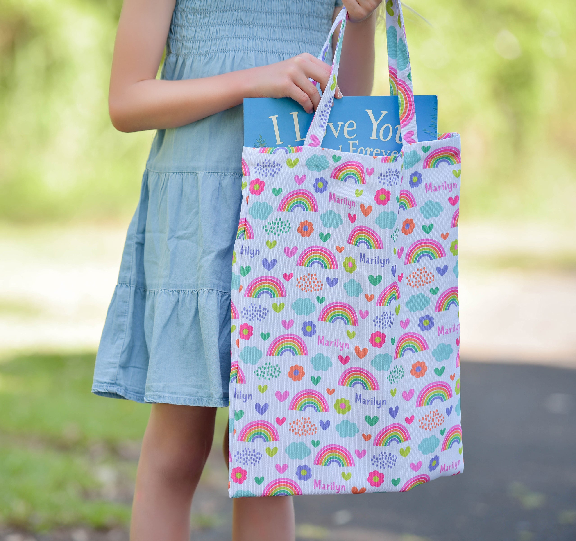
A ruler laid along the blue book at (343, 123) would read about 26.0 cm.
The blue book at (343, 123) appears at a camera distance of 147.7 cm.
